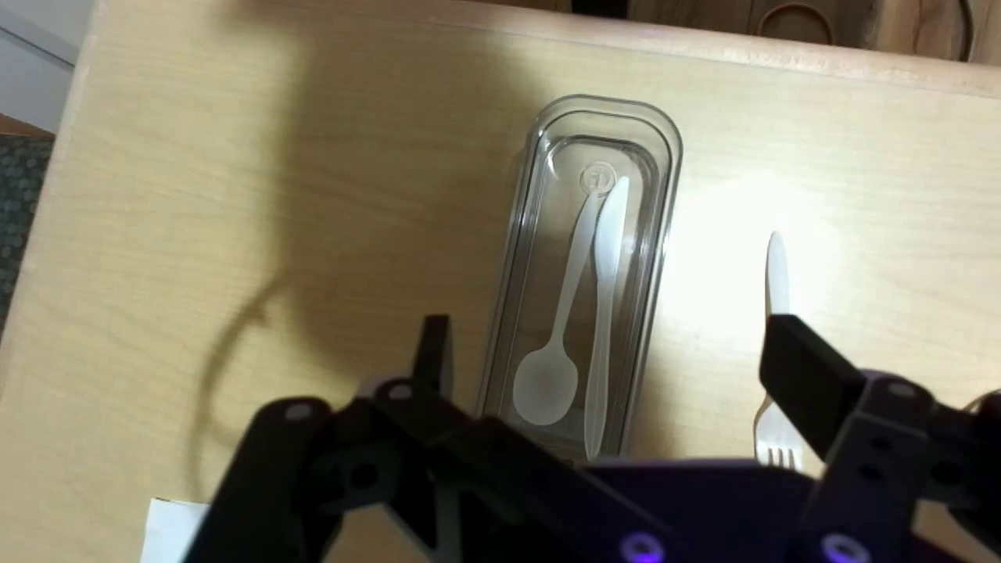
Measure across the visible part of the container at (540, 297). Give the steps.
Real size ≈ 9.4 cm
Edge pixels: (504, 263), (658, 290)
Size in pixels = √((658 − 504)² + (290 − 263)²) = 156 px
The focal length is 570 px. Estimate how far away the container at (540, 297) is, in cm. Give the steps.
Distance = focal length × real size / size in pixels = 570 × 9.4 / 156 = 34.3 cm
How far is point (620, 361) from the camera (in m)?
0.339
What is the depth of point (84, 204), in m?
0.406
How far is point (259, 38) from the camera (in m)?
0.398
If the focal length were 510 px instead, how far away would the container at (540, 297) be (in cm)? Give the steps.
Distance = focal length × real size / size in pixels = 510 × 9.4 / 156 = 30.7 cm
